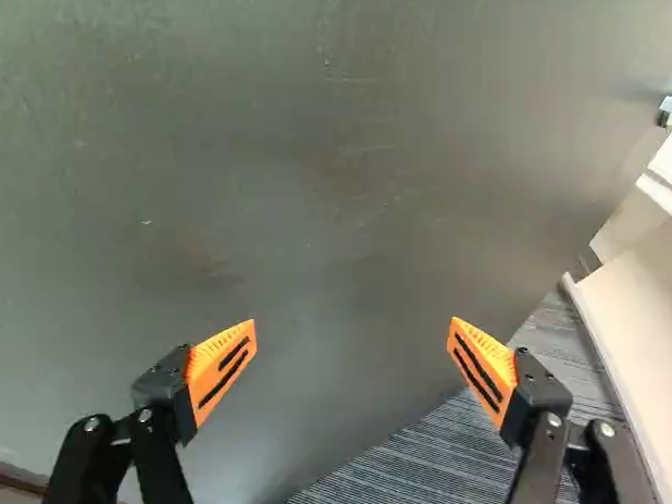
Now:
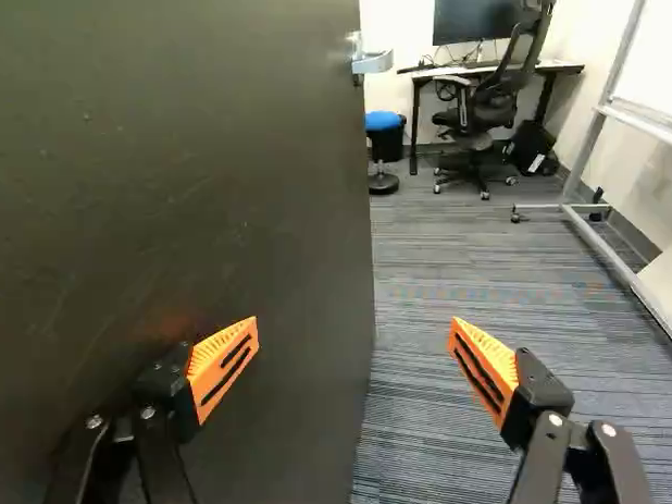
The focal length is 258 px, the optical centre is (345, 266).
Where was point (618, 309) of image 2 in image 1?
[553, 308]
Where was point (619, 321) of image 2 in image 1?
[551, 316]
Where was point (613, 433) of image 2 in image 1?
on the gripper
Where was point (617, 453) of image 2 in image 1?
on the gripper
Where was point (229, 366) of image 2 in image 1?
on the gripper
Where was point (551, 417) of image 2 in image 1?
on the gripper
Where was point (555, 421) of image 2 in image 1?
on the gripper
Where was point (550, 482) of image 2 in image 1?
on the gripper
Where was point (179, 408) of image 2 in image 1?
on the gripper
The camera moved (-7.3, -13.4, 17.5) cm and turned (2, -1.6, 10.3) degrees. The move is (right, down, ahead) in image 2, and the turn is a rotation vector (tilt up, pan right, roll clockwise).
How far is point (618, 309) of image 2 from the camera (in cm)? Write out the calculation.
In image 1: (553, 308)
Lens distortion: too large to triangulate
Depth ~ 114.7 cm
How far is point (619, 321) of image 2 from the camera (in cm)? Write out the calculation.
In image 1: (551, 316)
Lens distortion: too large to triangulate
Depth ~ 109.9 cm
